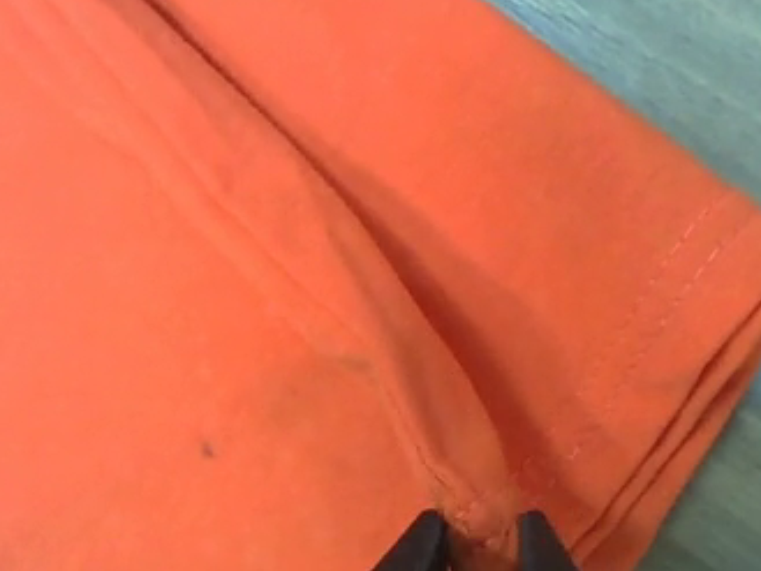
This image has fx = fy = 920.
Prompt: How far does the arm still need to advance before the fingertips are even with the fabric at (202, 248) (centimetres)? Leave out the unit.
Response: 6.3

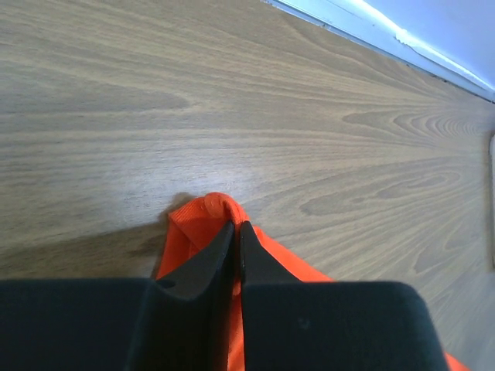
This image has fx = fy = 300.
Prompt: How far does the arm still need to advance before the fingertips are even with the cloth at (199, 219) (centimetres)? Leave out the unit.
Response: 0.5

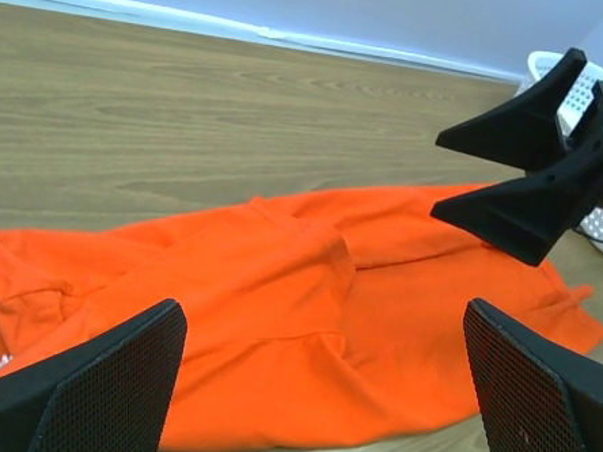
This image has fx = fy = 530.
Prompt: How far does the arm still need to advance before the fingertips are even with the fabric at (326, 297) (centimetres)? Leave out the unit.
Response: 17.8

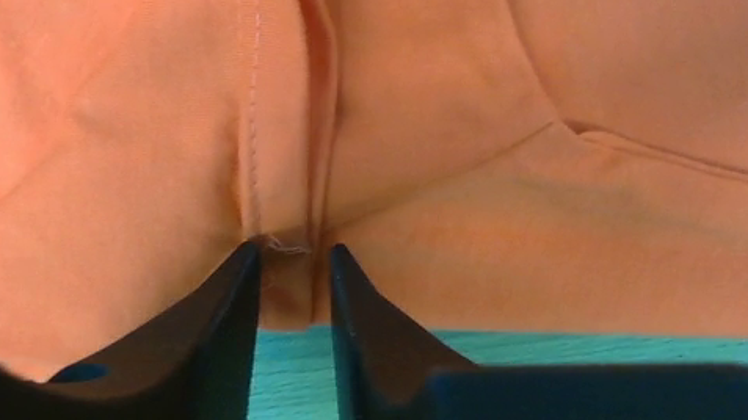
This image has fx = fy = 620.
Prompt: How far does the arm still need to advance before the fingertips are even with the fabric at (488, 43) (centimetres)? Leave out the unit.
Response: 1.9

